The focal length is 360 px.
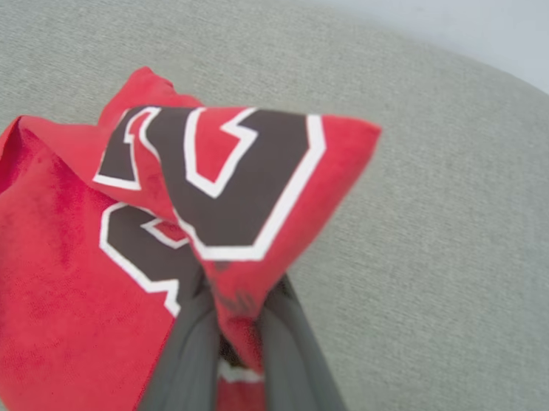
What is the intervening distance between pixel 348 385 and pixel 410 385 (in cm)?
4.0

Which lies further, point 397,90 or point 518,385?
point 397,90

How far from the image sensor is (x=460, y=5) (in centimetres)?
46.3

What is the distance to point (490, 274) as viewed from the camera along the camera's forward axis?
26.5 cm

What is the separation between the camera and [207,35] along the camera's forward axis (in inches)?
11.64

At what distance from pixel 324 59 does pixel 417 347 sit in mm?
233

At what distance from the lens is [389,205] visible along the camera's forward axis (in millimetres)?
265

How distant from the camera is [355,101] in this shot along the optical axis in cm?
29.9

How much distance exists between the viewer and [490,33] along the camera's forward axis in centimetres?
48.2

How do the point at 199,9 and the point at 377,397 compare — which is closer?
the point at 377,397

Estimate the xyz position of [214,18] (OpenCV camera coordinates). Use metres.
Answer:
(-0.051, -0.160, 0.309)

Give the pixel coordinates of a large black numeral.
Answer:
(240, 187)

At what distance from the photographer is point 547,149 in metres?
0.340

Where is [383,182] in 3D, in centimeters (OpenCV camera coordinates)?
(7.8, -1.7, 27.1)

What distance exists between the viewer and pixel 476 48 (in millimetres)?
501

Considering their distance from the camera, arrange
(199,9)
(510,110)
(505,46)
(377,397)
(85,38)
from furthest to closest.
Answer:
(505,46), (510,110), (199,9), (85,38), (377,397)

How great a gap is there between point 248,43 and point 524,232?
0.863 feet

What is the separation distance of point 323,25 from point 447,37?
0.812 feet
